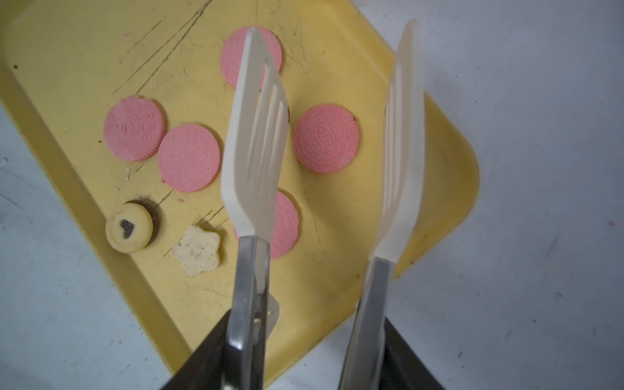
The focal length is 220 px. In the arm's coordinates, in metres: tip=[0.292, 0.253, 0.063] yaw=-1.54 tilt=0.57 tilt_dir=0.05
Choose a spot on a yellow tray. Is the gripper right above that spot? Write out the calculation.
Yellow tray: at (87, 53)
Going straight down, the gripper lands at: (305, 287)
Gap right in the image ≈ -0.158 m
Gap up in the image ≈ 0.152 m
Image right, in the arm's axes = (cos(yaw), sin(yaw)) = (cos(-1.54), sin(-1.54)) = (0.031, -1.000)
Image up, in the arm's axes = (-sin(yaw), cos(yaw)) = (1.000, 0.031)
Move = gap right · image right + gap up · image up = -0.158 · (0.031, -1.000) + 0.152 · (1.000, 0.031) = (0.147, 0.163) m
New position = tip + move = (0.292, 0.253) + (0.147, 0.163) = (0.439, 0.416) m
Distance to move = √(0.147² + 0.163²) = 0.219 m
Lined up (within 0.02 m)? 0.219 ≥ 0.02, so no
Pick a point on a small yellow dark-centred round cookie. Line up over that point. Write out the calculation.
Small yellow dark-centred round cookie: at (128, 222)
Going straight down, the gripper lands at: (305, 287)
Gap right in the image ≈ -0.115 m
Gap up in the image ≈ 0.038 m
Image right, in the arm's axes = (cos(yaw), sin(yaw)) = (cos(-1.54), sin(-1.54)) = (0.031, -1.000)
Image up, in the arm's axes = (-sin(yaw), cos(yaw)) = (1.000, 0.031)
Move = gap right · image right + gap up · image up = -0.115 · (0.031, -1.000) + 0.038 · (1.000, 0.031) = (0.034, 0.116) m
New position = tip + move = (0.292, 0.253) + (0.034, 0.116) = (0.326, 0.369) m
Distance to move = √(0.034² + 0.116²) = 0.121 m
Already lined up (within 0.02 m)? 0.121 ≥ 0.02, so no
